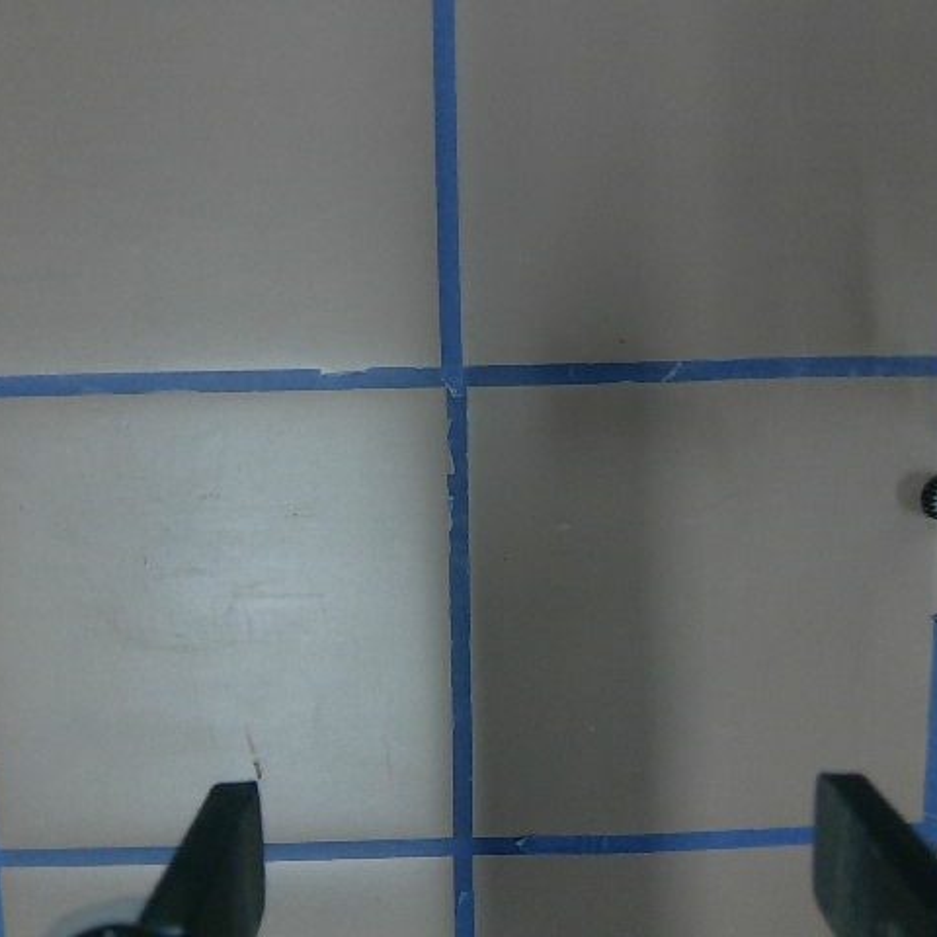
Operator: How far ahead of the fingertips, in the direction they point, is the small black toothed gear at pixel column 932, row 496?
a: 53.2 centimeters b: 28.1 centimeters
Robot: b
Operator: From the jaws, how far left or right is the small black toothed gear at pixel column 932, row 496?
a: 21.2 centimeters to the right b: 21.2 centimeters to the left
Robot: a
